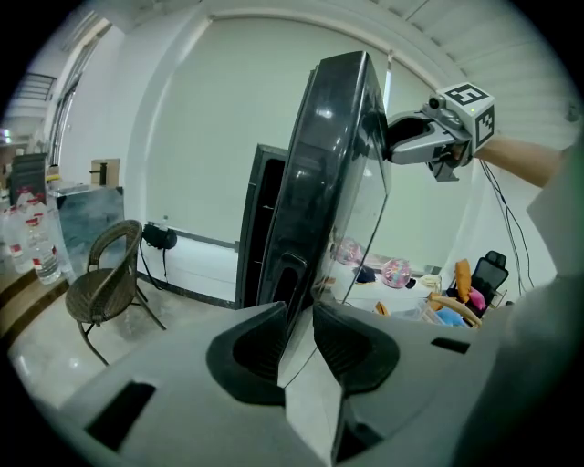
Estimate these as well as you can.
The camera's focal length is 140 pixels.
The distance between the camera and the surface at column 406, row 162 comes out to 146 millimetres.
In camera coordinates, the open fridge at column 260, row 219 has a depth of 424 millimetres.
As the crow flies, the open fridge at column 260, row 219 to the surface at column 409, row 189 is 1295 millimetres.
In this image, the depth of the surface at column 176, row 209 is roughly 895 millimetres.
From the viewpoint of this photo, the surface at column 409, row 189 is 995 millimetres away.
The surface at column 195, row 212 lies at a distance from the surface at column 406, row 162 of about 1217 millimetres.
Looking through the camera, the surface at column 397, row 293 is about 1088 millimetres away.
